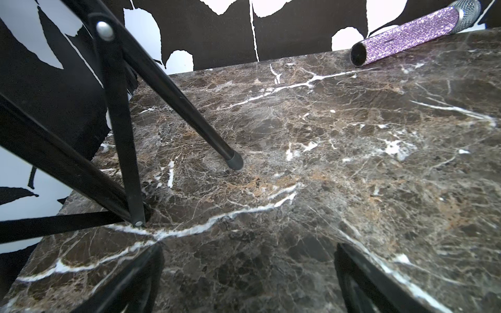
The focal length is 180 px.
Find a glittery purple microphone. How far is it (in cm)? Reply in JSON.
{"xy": [406, 35], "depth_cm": 29.4}
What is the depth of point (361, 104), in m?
0.25
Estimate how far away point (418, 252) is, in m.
0.14
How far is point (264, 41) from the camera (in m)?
0.36
